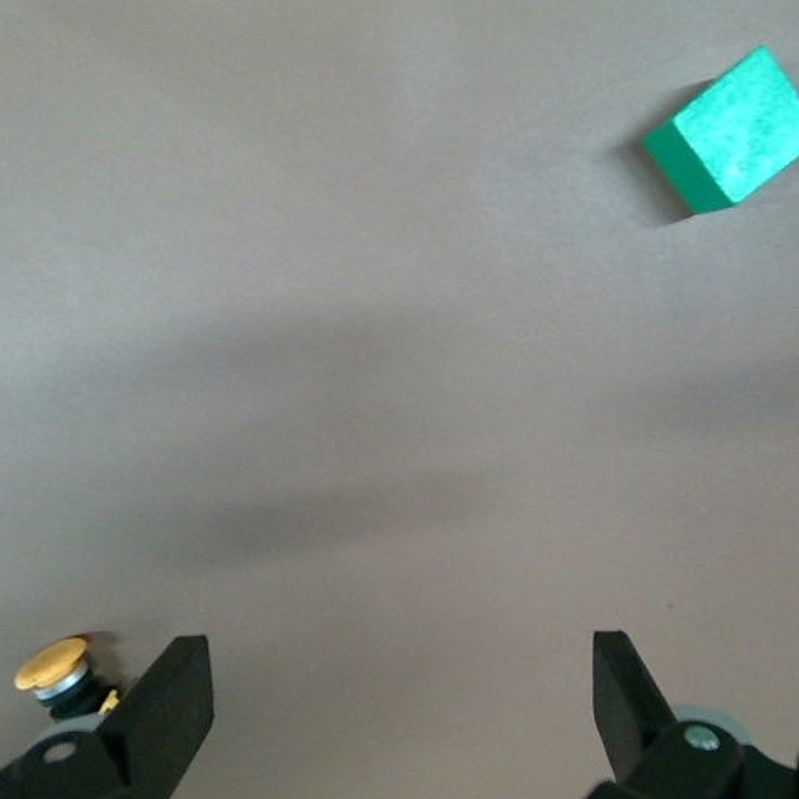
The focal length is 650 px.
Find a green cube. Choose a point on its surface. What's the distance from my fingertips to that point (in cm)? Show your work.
Where the fingertips would meet: at (402, 642), depth ≈ 16.4 cm
Green cube: at (749, 126), depth ≈ 27.9 cm
Ahead = object depth − fingertip depth = 27.9 − 16.4 = 11.5 cm
Right of the fingertips ≈ 14.2 cm
Down from the fingertips ≈ -18.1 cm
Distance = √(ahead² + right² + down²) = √(11.5² + 14.2² + (-18.1)²) = 25.7 cm
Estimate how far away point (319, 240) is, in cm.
33.9
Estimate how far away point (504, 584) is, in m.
0.38
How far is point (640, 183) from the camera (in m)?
0.33
